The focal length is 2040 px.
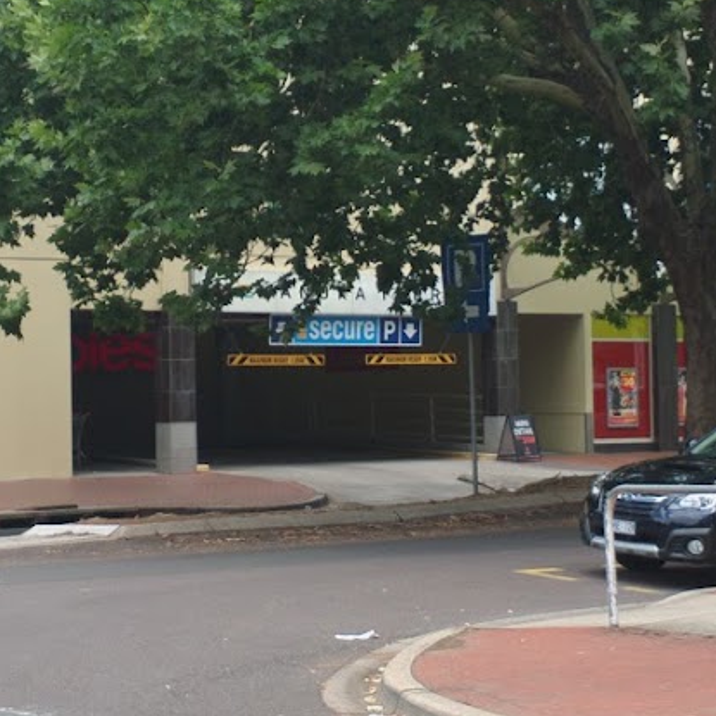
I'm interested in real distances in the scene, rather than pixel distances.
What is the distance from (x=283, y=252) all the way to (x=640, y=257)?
955cm

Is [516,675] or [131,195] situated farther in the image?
[131,195]

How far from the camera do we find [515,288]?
40.3 m

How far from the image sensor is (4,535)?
81.2 feet

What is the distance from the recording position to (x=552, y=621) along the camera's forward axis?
14.6 m

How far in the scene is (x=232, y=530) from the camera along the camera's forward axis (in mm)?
23320

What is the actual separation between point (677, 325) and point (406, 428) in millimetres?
6240

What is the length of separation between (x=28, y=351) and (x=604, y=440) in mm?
14391

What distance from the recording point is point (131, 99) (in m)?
19.2

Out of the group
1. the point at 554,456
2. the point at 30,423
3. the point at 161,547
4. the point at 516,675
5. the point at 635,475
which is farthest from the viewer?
the point at 554,456

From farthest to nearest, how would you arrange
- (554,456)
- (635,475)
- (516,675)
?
1. (554,456)
2. (635,475)
3. (516,675)

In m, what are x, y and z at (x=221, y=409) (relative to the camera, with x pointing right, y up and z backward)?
(-3.22, -1.22, -48.31)

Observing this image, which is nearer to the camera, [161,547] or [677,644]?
[677,644]

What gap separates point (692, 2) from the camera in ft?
62.7

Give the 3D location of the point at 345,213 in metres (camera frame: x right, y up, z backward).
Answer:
(-0.13, 1.57, -22.13)

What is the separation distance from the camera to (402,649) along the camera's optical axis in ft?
44.1

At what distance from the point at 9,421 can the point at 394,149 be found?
47.1 feet

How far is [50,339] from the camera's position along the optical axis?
110ft

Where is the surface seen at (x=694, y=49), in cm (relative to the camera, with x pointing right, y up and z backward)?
(412, 378, -2497)

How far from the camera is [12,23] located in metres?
19.6

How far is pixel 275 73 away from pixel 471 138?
658 centimetres

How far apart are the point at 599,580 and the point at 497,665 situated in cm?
584

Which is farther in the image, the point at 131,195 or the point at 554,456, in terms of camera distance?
the point at 554,456
